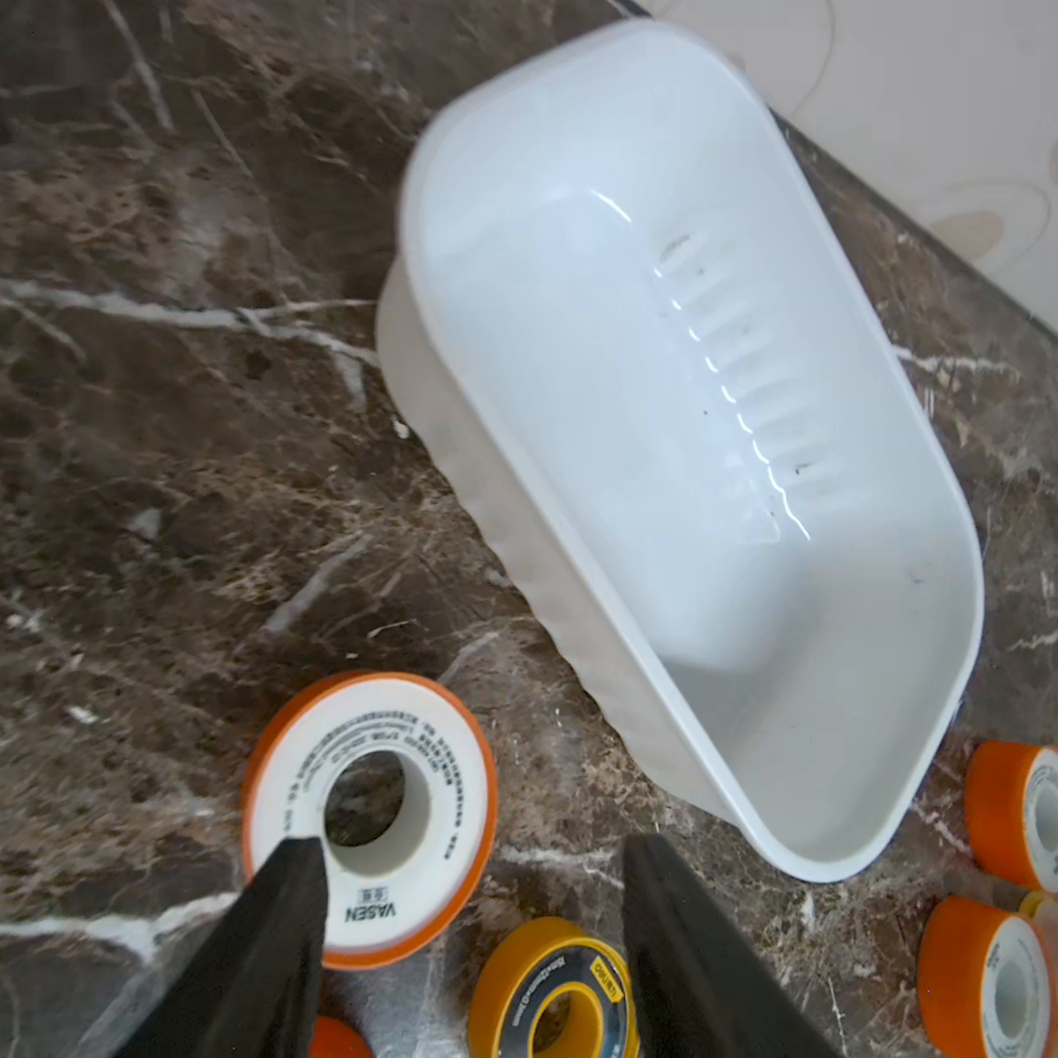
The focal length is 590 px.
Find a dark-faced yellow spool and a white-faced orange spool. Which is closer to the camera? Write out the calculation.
Dark-faced yellow spool: at (550, 964), depth: about 18.6 cm
White-faced orange spool: at (403, 879), depth: about 16.4 cm
Depths: 16.4 < 18.6
Closer: white-faced orange spool
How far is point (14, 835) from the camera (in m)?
0.148
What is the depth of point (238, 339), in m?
0.185
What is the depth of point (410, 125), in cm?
22.2
